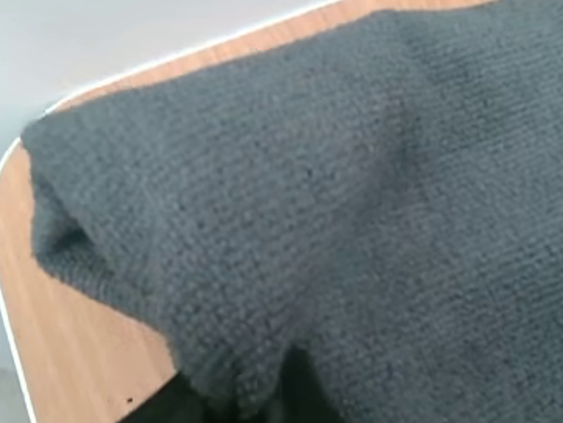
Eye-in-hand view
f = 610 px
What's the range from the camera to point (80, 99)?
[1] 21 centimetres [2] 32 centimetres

[1] 21 centimetres

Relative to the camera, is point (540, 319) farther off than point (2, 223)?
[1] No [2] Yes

[1] No

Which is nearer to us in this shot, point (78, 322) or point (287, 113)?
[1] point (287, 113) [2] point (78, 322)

[1] point (287, 113)

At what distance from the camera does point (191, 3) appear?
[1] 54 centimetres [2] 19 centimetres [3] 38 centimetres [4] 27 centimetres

[2] 19 centimetres

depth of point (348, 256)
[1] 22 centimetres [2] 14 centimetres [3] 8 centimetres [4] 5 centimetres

[2] 14 centimetres

